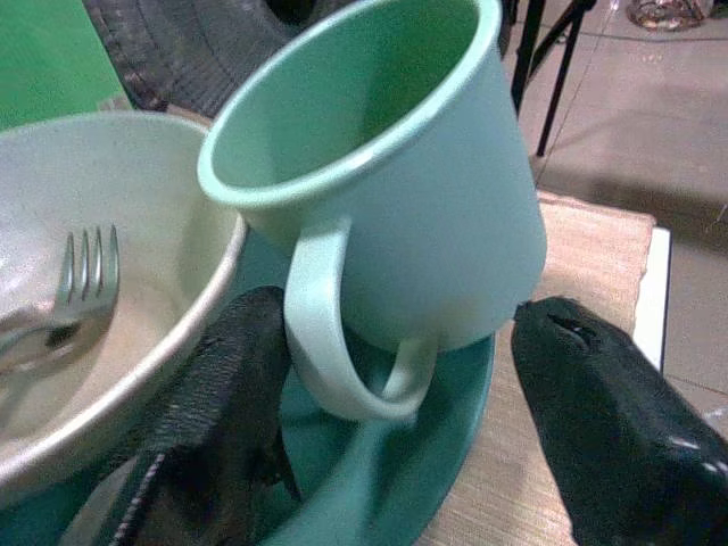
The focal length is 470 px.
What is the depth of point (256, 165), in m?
0.133
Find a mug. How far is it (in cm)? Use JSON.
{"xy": [370, 150], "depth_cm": 8.1}
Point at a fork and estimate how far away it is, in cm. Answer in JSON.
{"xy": [49, 330], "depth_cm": 16.9}
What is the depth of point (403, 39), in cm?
12.8
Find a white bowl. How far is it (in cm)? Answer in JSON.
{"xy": [76, 173], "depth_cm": 17.7}
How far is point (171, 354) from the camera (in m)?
0.095
